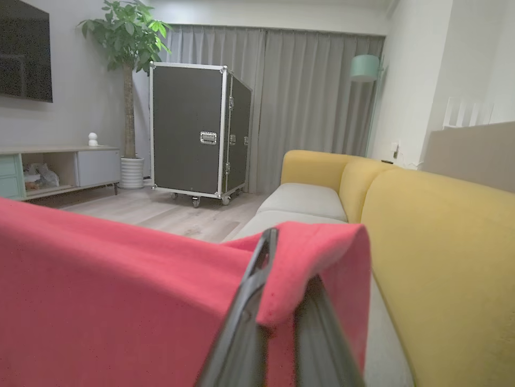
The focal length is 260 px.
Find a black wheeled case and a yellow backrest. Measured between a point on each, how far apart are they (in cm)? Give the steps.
Black wheeled case: pixel (200, 98), depth: about 235.8 cm
Yellow backrest: pixel (496, 262), depth: about 40.0 cm
Difference in the image plane: about 152.2 cm
Depth difference = 235.8 - 40.0 = 195.8 cm
Total distance = sqrt(difference in the image plane^2 + depth difference^2) = sqrt(152.2^2 + 195.8^2) = 248.0 cm
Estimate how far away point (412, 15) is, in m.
2.036
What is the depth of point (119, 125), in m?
3.082
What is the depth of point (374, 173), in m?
1.448
